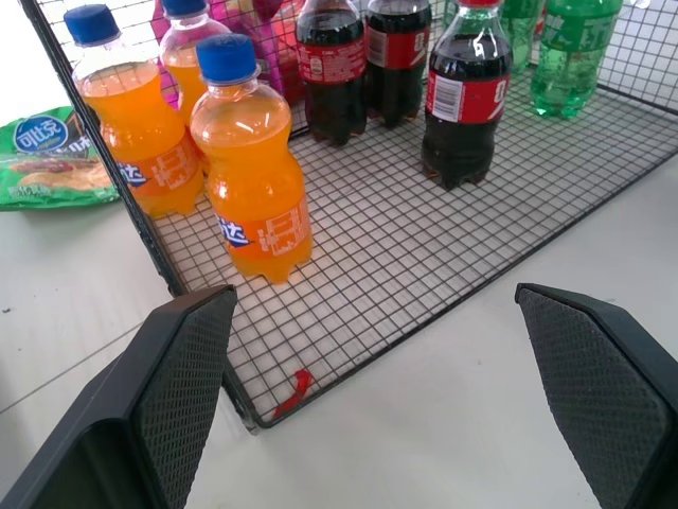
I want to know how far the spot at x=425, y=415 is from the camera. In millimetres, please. 227 millimetres.
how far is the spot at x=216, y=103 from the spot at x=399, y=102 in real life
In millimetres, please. 228 millimetres.
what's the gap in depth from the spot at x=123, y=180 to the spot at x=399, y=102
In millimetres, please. 247 millimetres.
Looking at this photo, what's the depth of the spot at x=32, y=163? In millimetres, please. 385 millimetres.
